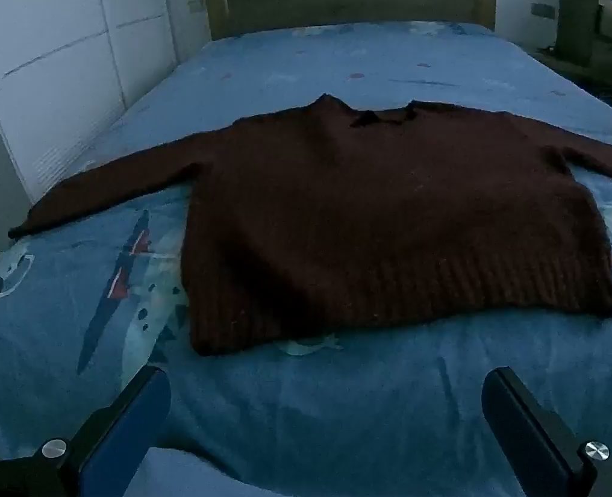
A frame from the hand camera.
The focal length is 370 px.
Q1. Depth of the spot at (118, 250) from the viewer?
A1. 0.393m.

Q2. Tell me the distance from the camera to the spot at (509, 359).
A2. 0.243m.

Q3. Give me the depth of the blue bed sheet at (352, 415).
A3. 0.231m.

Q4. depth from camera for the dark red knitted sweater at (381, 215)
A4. 0.352m.

